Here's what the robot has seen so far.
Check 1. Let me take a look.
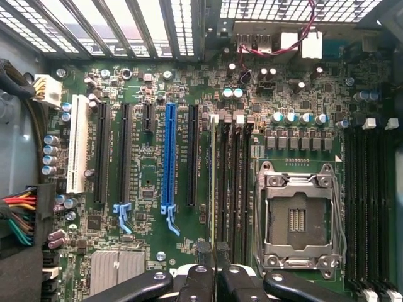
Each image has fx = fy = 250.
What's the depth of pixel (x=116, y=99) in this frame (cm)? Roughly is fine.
23 centimeters
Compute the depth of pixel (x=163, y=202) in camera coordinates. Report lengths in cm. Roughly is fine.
22 centimeters
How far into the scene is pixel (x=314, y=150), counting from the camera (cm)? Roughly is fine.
22 centimeters
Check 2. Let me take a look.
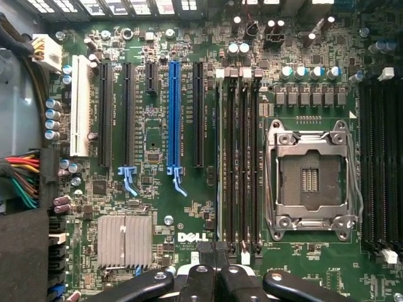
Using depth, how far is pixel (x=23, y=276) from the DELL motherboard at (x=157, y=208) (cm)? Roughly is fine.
10 centimeters
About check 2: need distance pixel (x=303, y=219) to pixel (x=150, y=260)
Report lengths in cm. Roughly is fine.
13 centimeters
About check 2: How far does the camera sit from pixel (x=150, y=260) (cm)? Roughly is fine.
21 centimeters
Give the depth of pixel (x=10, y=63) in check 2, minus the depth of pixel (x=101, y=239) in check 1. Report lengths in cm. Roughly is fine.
-4 centimeters
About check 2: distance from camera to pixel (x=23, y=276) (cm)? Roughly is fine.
17 centimeters
